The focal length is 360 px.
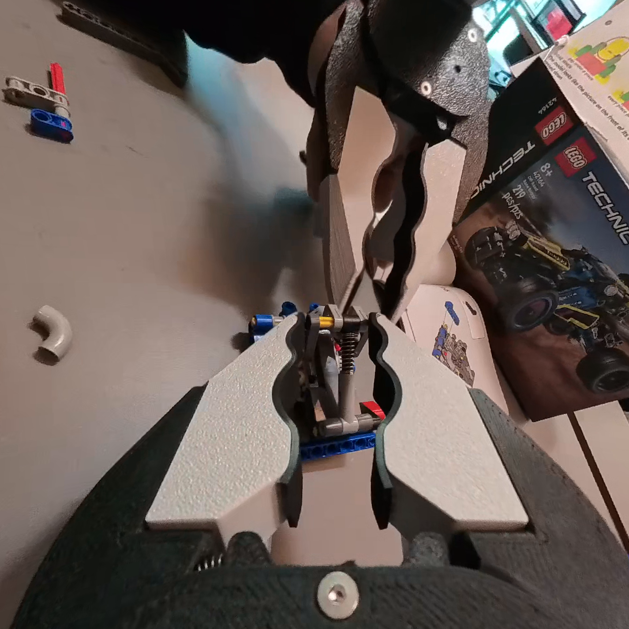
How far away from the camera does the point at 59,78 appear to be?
0.200 metres

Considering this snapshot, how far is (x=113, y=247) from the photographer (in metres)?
0.176

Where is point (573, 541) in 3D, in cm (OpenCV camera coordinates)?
(4.4, 3.8, 5.4)

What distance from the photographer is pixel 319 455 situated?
164 millimetres

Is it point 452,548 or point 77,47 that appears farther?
point 77,47

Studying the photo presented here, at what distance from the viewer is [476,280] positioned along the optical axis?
32.2 centimetres

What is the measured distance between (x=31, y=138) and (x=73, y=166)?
0.019m

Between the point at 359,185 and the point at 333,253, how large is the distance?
0.105 ft

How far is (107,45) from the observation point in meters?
0.240

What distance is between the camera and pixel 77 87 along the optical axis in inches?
8.34

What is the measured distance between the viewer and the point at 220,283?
0.199 m

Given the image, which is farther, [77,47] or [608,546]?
[77,47]

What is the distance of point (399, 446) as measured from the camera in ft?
0.241

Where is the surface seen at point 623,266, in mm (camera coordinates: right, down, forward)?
(220, -33, 241)

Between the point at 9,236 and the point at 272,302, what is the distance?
11.6 centimetres

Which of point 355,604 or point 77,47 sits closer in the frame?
point 355,604

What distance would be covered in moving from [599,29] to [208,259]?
0.515 m

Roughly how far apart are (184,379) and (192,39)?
24.1 centimetres

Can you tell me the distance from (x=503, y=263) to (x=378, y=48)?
8.11 inches

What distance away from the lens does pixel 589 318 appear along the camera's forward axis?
258mm

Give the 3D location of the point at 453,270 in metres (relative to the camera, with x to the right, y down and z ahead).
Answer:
(0.130, -0.039, 0.326)
